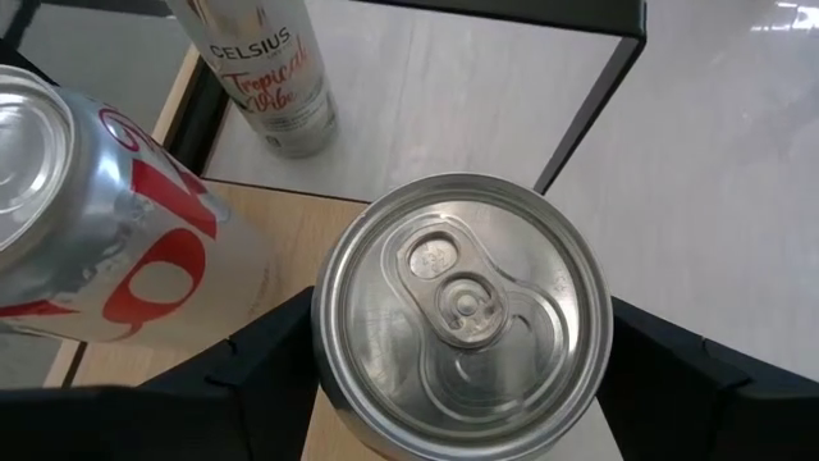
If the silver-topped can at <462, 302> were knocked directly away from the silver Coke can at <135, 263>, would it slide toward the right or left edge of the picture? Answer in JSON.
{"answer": "right"}
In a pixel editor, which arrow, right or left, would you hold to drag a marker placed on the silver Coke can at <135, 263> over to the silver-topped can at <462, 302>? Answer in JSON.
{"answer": "right"}
